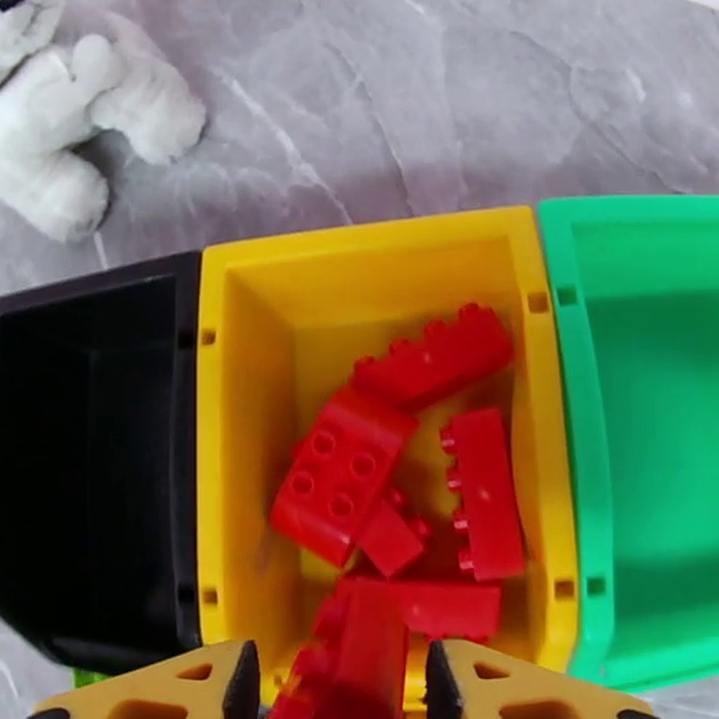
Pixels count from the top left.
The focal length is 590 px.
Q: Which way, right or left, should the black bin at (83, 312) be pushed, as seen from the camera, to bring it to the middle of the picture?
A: Right.
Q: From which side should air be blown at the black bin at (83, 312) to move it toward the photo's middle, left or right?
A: Left.
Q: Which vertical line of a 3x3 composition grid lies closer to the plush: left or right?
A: Left.
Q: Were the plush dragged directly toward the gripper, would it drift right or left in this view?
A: Right.
